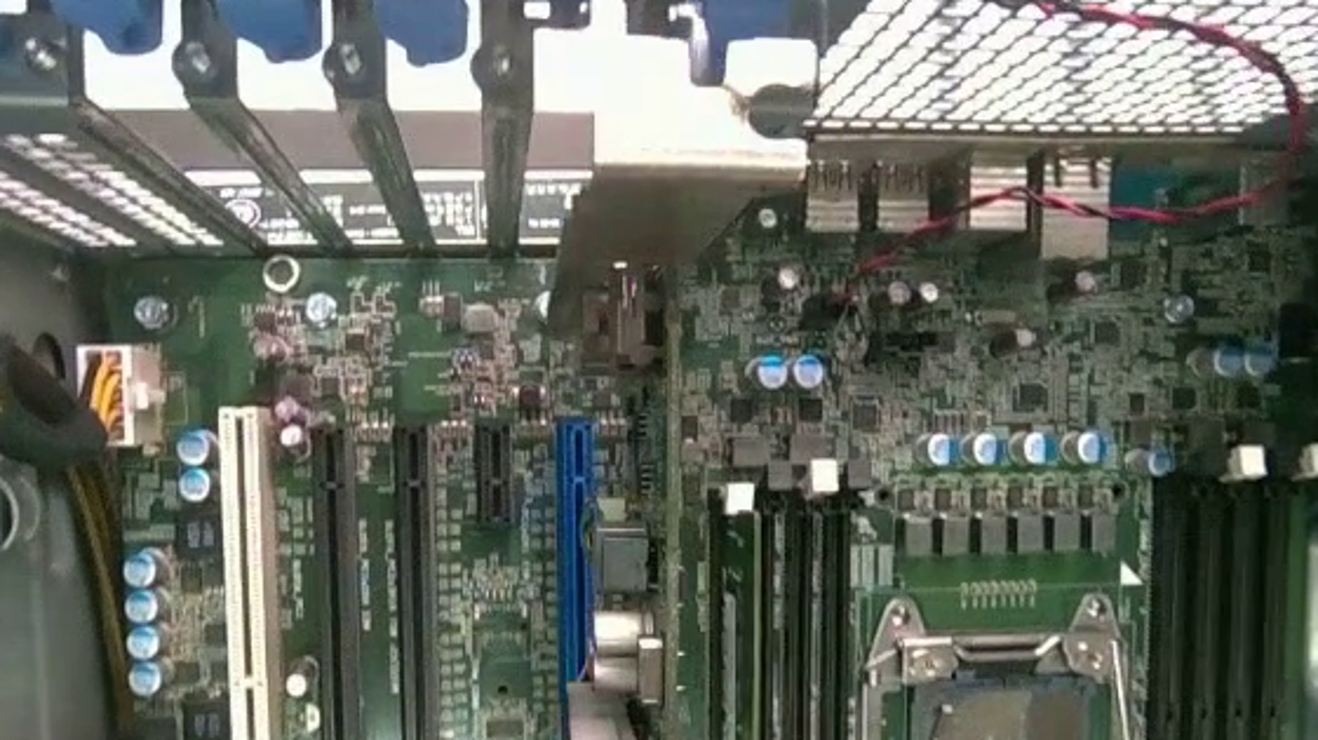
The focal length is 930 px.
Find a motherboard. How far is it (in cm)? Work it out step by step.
Position in the image: (412, 508)
Opposite edges: (126, 546), (1155, 579)
Span in pixels = √((1155 − 126)² + (579 − 546)²) = 1030 px
Real span ≈ 27.6 cm
Depth = focal length × real span ÷ span in pixels = 930 × 27.6 ÷ 1030 = 24.9 cm
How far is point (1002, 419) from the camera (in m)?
0.248
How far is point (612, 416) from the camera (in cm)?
24.1
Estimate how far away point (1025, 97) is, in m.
0.184
